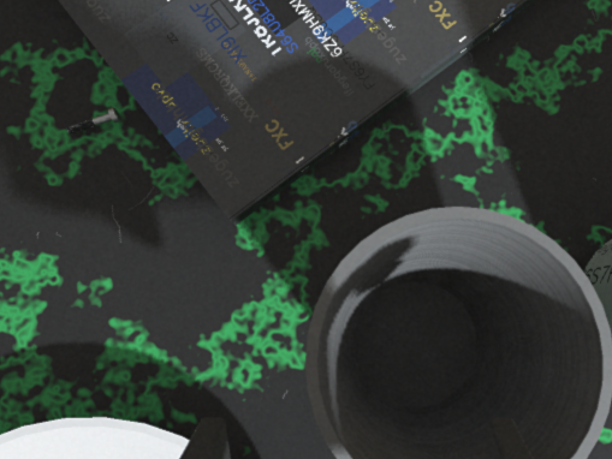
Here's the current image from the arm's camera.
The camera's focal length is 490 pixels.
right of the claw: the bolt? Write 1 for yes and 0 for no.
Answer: 0
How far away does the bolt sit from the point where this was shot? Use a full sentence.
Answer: In camera coordinates, the bolt has a depth of 0.196 m.
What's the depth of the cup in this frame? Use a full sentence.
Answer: Along the camera's viewing axis, the cup is 0.194 m out.
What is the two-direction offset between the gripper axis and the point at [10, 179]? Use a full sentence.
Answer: Aiming the tool tip at the point at [10, 179] without moving forward requires 0.140 m left and 0.045 m up.
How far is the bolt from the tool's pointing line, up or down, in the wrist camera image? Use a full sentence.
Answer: The up/down move of the end effector in its own frame that lines it up with the bolt is 0.067 m up.
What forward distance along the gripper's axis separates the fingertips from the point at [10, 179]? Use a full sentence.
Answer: Counting only the direction the gripper points, the point at [10, 179] is ahead of the jaw tips by 0.096 m.
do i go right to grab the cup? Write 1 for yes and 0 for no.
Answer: 1
